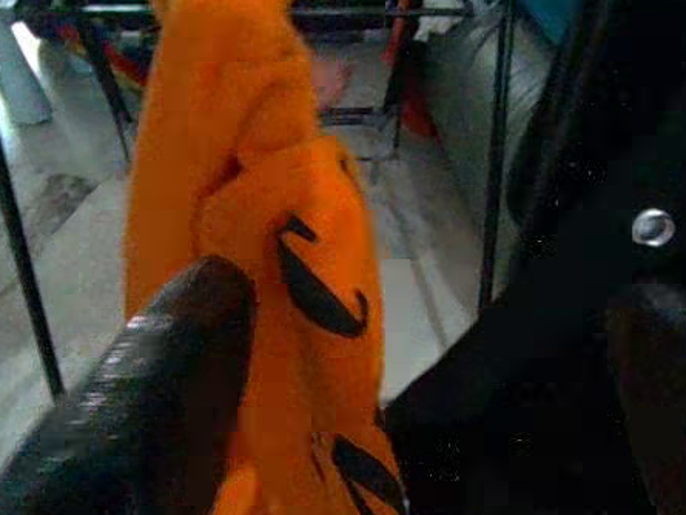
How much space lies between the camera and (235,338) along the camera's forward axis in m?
0.087

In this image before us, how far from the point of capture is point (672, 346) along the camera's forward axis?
0.260 ft

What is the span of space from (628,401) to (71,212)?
1.206m

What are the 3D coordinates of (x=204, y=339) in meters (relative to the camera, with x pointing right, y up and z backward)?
(-0.016, -0.010, -0.075)

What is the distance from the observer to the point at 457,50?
0.973 m

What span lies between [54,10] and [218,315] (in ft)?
2.534

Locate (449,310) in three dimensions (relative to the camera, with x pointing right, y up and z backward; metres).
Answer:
(0.173, -0.085, -1.000)

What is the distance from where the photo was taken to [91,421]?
6.2 centimetres

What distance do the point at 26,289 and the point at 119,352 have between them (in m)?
0.735

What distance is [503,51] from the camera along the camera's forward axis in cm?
63.2

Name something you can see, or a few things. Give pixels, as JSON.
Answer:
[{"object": "orange garment", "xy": [264, 269]}]

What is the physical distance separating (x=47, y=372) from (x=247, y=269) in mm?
743

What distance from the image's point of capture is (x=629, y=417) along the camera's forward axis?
3.51 inches

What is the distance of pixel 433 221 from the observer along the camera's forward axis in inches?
45.29

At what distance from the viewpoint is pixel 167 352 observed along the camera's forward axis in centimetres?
7.0
